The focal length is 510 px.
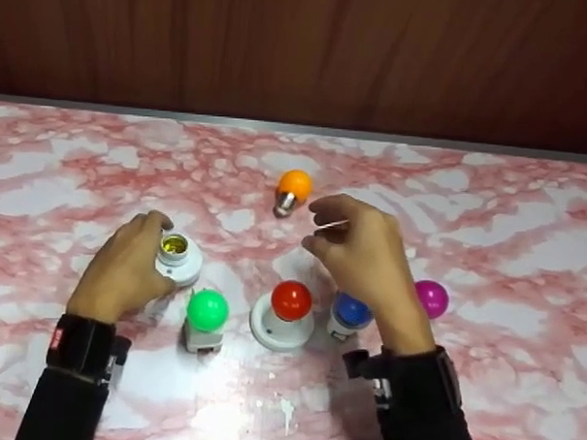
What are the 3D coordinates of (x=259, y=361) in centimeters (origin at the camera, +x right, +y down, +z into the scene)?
(-3.7, 16.2, 58.3)

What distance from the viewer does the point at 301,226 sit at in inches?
27.80

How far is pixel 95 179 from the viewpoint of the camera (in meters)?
0.68

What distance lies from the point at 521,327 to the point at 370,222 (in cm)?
29.8

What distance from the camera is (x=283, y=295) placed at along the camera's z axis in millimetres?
563

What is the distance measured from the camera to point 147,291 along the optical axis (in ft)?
1.65

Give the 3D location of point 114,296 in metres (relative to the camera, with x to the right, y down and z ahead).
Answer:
(-0.171, 0.072, 0.467)

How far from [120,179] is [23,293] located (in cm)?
21.0

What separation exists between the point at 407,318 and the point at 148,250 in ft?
0.84

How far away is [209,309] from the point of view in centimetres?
52.5

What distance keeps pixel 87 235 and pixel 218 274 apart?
17.7cm

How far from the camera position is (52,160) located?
0.68m

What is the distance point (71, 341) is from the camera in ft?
1.41

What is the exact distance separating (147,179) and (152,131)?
3.64 inches

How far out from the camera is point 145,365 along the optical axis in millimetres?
545

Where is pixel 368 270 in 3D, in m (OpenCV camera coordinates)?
(0.067, 0.047, 0.493)

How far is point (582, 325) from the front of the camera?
2.343 ft
